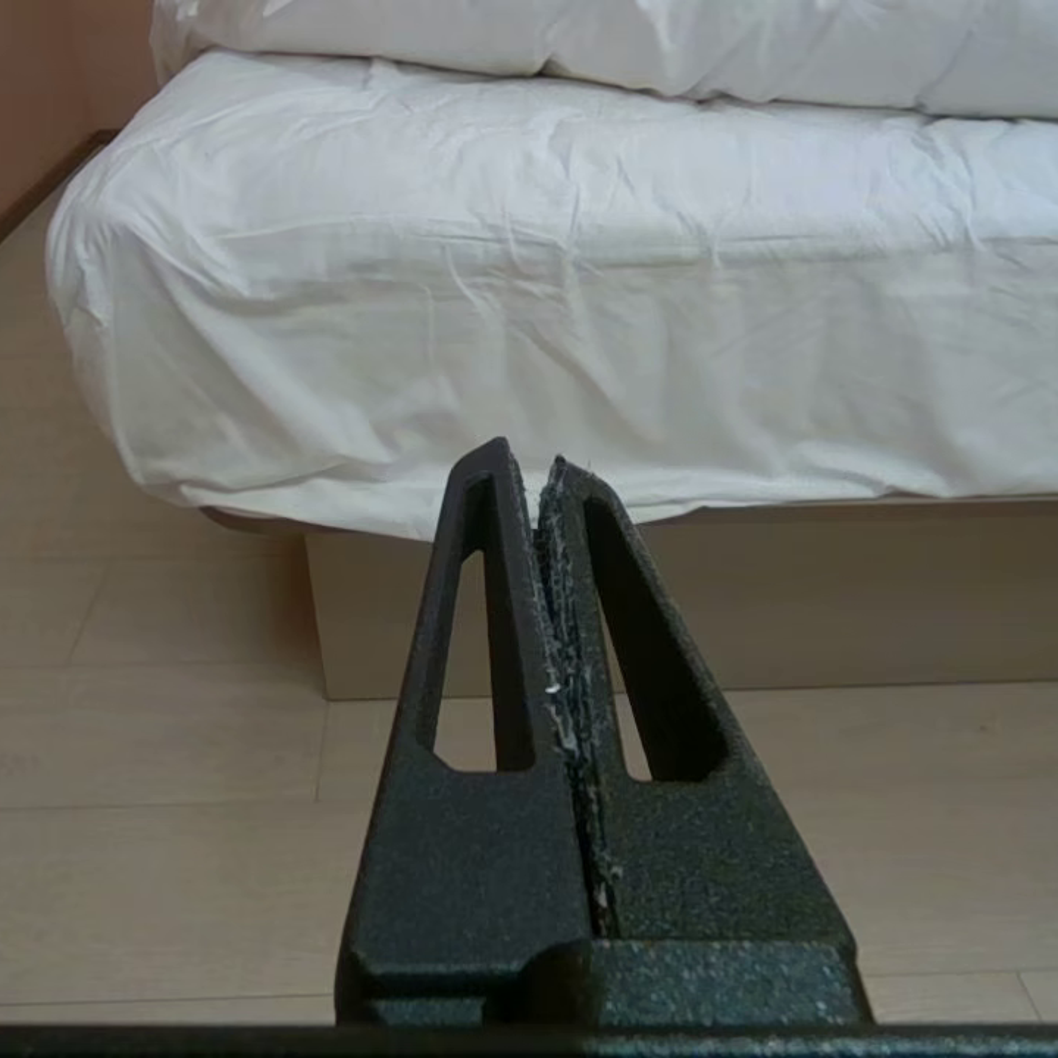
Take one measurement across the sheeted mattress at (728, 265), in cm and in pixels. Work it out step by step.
True size ≈ 34.4 cm
Endpoints: (724, 101), (735, 506)
Size in pixels = √((735 - 724)² + (506 - 101)²) = 405 px
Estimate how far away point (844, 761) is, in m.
0.959
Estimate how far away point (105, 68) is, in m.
2.639
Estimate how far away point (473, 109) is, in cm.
81.3
